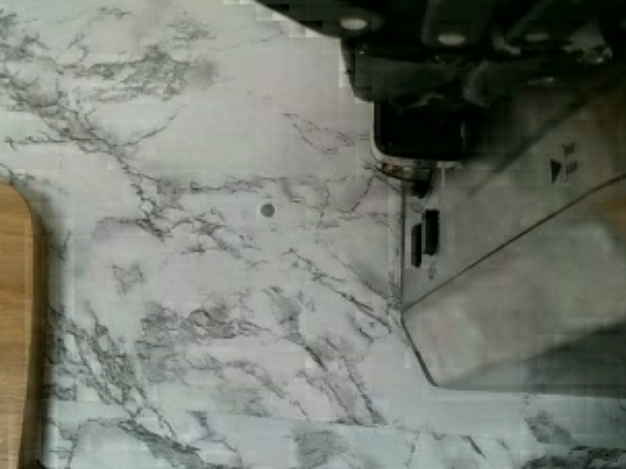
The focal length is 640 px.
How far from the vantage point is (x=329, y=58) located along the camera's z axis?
1.001 ft

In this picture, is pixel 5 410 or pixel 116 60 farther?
pixel 116 60

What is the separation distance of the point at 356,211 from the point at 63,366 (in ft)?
0.448

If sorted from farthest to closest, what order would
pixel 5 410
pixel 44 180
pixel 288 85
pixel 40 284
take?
pixel 288 85 → pixel 44 180 → pixel 40 284 → pixel 5 410

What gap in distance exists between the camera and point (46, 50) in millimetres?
289

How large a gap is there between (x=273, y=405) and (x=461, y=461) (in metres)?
0.079

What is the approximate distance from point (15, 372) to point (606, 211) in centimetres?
19.9

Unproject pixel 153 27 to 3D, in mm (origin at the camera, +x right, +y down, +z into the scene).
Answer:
(-75, -97, 299)

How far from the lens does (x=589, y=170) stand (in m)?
0.130

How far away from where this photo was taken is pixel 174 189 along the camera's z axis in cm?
27.7

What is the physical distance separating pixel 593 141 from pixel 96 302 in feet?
0.650

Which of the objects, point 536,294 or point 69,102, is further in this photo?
point 69,102

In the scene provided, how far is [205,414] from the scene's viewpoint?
0.250m

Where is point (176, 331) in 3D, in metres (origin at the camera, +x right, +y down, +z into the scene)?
(-0.055, 0.039, 0.259)

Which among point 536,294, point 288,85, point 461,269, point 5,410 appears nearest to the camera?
point 536,294

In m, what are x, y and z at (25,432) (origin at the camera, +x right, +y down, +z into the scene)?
(-0.102, 0.070, 0.226)

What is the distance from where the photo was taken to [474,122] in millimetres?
187

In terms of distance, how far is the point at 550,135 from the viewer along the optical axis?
0.466ft

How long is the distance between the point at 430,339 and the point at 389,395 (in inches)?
1.97

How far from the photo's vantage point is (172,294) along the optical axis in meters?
0.263

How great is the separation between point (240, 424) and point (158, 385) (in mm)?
36

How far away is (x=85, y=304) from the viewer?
0.257 meters
